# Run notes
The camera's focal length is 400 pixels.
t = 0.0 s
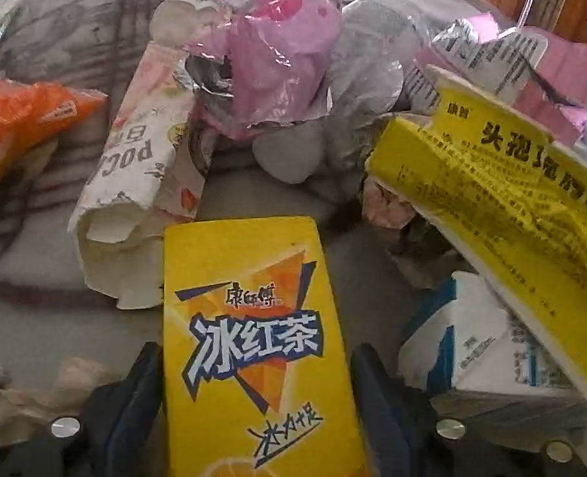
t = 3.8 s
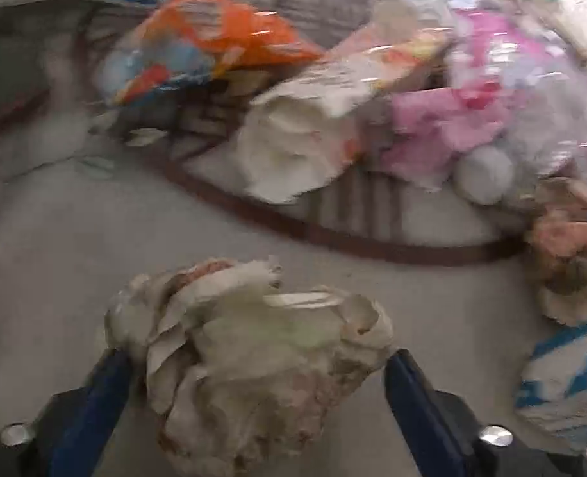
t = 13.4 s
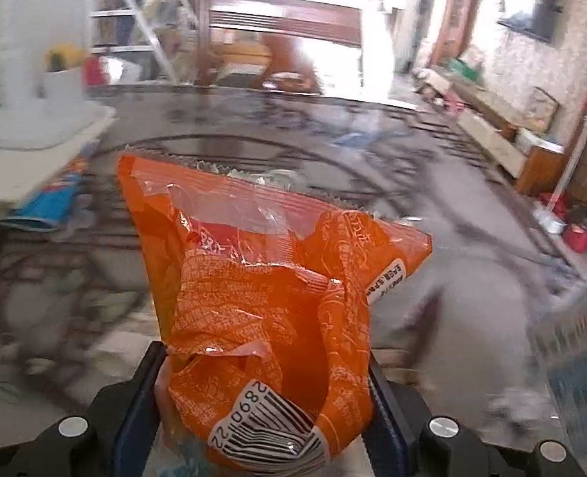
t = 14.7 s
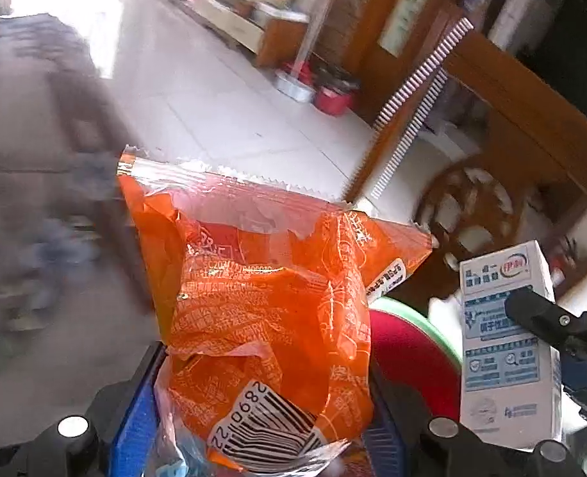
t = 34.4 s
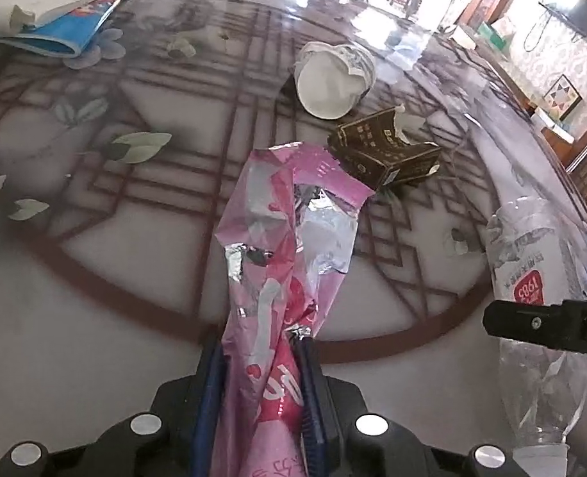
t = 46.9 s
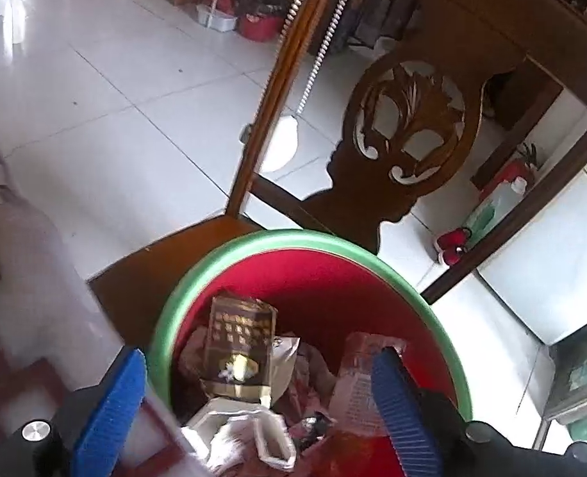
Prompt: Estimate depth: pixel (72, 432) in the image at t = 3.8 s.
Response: 2.6 in

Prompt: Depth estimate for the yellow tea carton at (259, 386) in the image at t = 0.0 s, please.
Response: 4.1 in

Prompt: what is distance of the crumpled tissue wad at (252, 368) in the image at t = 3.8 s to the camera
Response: 3.7 in

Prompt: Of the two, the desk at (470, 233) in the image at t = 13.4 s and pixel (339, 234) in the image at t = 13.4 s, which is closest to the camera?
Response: Pixel (339, 234) in the image at t = 13.4 s

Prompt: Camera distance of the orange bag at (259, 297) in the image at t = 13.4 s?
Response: 3.8 in

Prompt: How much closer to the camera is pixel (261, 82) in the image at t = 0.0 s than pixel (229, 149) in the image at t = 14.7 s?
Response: 59.8 in

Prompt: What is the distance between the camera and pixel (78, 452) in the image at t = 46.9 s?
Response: 2.4 in

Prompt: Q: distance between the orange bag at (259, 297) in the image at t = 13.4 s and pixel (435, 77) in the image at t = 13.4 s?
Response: 158.9 in

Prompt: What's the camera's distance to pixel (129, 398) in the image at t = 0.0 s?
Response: 3.2 in

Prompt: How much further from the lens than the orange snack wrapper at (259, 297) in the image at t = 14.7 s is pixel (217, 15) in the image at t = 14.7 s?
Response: 95.4 in

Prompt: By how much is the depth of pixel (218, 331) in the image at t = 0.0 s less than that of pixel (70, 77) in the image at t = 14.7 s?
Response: 10.5 in

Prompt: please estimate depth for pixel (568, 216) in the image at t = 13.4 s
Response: 78.0 in

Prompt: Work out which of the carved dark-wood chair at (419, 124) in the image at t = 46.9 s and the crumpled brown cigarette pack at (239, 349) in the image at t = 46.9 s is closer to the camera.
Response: The crumpled brown cigarette pack

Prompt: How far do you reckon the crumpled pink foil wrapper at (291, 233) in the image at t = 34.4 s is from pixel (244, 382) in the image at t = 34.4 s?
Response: 2.0 in

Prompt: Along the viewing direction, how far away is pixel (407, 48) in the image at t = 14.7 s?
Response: 77.5 in

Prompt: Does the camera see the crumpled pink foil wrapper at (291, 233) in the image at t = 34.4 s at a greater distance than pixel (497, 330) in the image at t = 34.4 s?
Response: No

